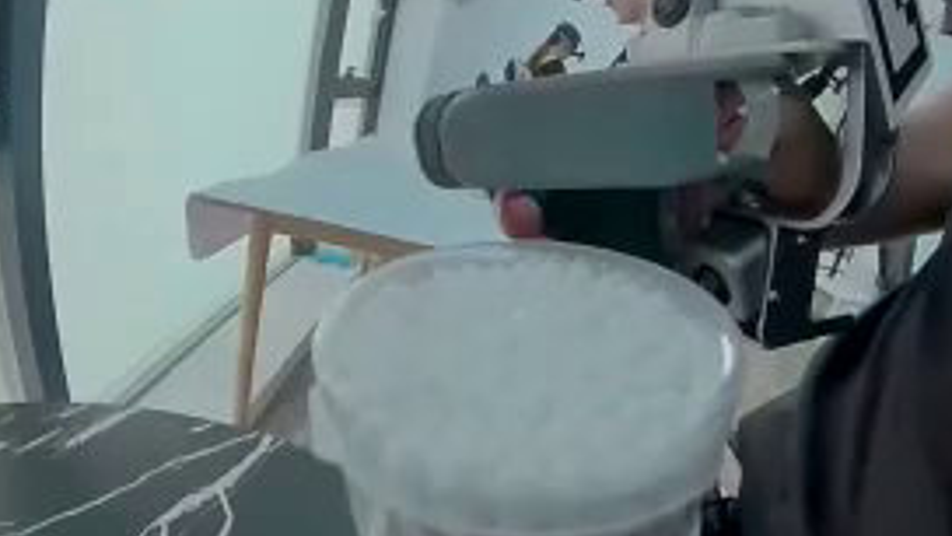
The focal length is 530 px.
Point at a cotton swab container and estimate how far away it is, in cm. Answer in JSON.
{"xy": [523, 415], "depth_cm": 7.4}
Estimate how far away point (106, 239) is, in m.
1.088
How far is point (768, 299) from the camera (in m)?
0.171
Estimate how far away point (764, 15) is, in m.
0.146
